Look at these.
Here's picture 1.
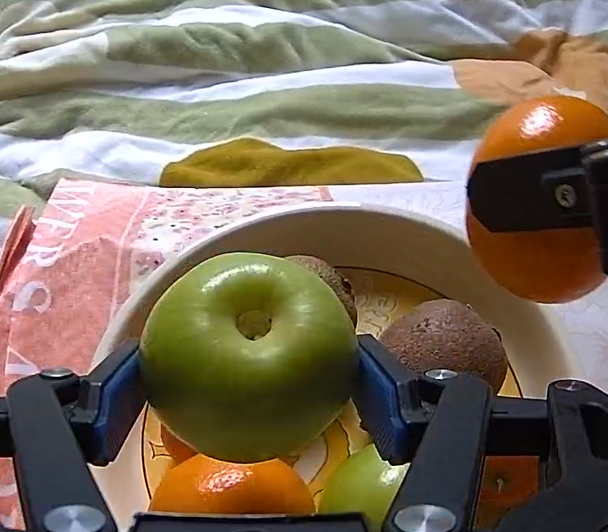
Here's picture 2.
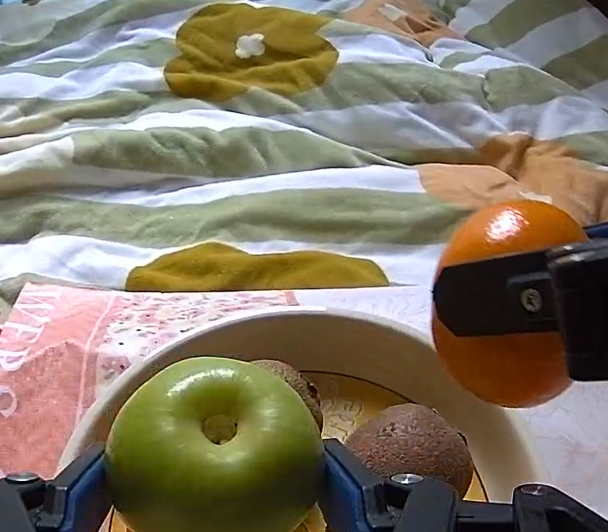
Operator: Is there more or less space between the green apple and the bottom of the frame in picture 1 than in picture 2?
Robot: more
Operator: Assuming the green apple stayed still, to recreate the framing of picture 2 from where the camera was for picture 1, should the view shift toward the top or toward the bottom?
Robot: toward the top
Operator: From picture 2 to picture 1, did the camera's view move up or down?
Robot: down
